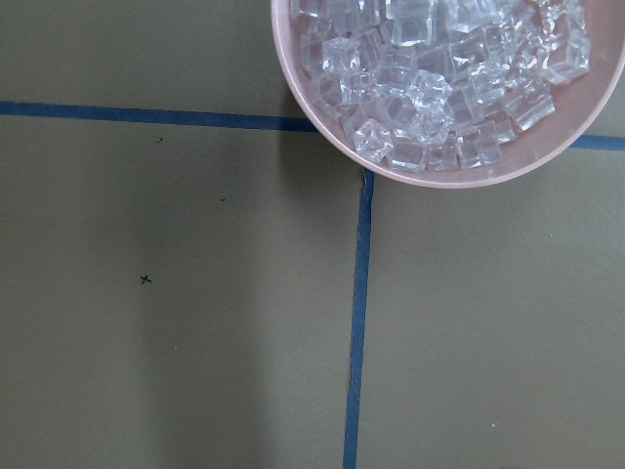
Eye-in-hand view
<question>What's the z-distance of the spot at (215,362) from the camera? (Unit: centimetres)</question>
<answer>about 35.4 cm</answer>
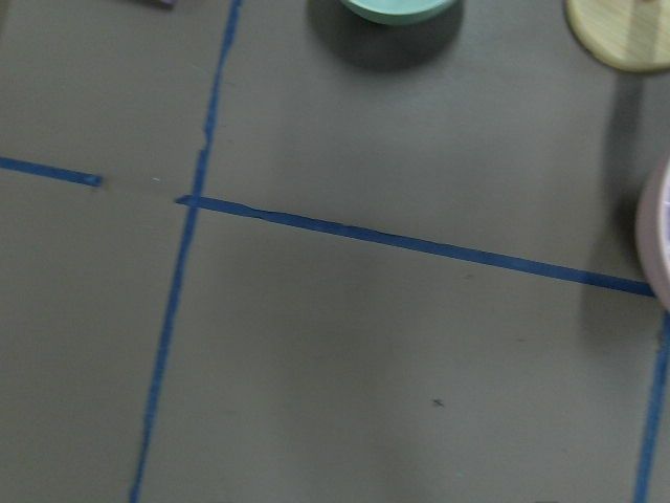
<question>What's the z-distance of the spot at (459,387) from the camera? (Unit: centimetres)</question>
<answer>about 39.8 cm</answer>
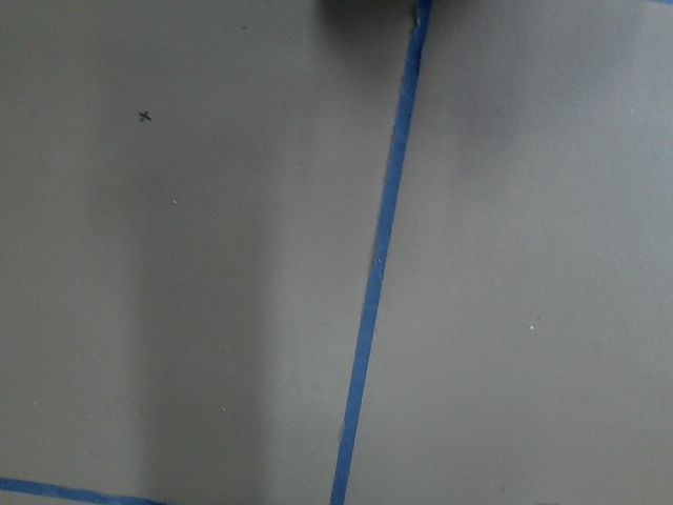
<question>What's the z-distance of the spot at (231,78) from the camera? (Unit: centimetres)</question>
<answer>about 31.1 cm</answer>
